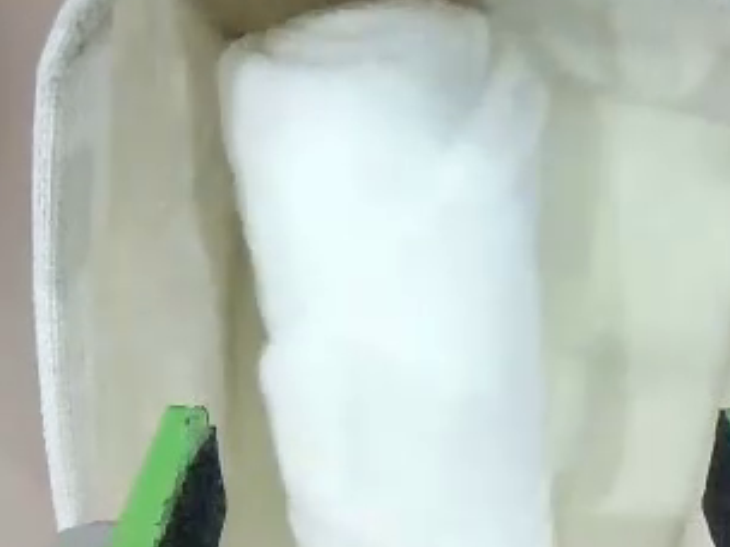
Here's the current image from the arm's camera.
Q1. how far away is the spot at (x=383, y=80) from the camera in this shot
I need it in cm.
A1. 18.9

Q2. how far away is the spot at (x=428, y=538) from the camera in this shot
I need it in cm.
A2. 23.4

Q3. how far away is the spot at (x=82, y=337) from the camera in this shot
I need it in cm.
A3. 16.9

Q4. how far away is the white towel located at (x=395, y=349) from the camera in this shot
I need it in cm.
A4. 21.3

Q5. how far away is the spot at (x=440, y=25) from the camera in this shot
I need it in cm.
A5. 18.7

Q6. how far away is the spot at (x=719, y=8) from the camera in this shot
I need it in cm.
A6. 14.8

